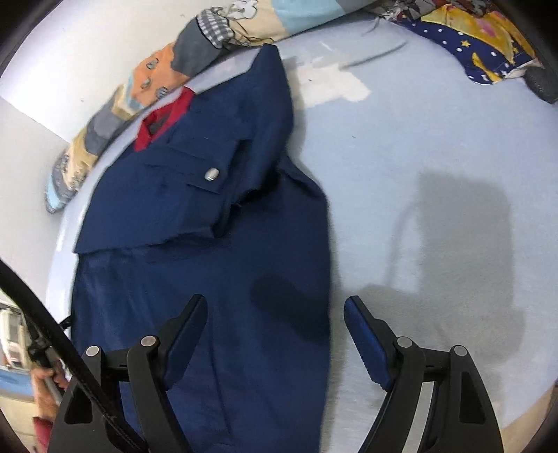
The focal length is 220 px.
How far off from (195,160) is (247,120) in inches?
3.06

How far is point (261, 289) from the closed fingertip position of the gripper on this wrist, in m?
0.022

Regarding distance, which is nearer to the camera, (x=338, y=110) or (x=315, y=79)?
(x=338, y=110)

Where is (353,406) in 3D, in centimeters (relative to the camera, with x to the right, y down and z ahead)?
(5.1, 11.0, 10.2)

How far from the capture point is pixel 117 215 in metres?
0.293

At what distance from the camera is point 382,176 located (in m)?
0.145

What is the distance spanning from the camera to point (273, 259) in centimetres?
15.1

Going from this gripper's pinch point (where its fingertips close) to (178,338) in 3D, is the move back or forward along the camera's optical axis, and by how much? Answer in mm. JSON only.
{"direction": "back", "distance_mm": 57}

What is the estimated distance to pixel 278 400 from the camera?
0.380 feet

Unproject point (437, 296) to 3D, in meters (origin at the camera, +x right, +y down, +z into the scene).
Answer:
(0.103, 0.037, 0.105)

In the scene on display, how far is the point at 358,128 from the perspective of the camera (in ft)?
0.546

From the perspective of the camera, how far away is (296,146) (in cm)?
18.6

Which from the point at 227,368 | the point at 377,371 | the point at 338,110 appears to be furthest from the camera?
the point at 338,110

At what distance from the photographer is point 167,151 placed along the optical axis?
26.2cm

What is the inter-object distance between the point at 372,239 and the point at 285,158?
0.097 meters

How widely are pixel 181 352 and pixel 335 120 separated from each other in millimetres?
217

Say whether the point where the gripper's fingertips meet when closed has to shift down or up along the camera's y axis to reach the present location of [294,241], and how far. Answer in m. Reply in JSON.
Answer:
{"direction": "up", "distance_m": 0.035}

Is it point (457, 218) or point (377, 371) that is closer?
point (377, 371)

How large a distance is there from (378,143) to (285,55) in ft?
0.914

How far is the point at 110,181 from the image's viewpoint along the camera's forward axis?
1.213ft

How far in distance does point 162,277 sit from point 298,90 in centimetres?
26.4

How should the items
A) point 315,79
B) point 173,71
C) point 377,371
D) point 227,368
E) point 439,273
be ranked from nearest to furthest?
1. point 377,371
2. point 439,273
3. point 227,368
4. point 315,79
5. point 173,71

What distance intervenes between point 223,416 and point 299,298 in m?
0.122

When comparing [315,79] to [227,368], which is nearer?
[227,368]

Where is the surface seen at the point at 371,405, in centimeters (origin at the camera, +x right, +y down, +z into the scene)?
(6.3, 10.8, 9.7)

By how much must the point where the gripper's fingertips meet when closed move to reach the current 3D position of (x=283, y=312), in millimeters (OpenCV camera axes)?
(4, 12, 7)

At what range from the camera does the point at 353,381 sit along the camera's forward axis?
0.358 feet
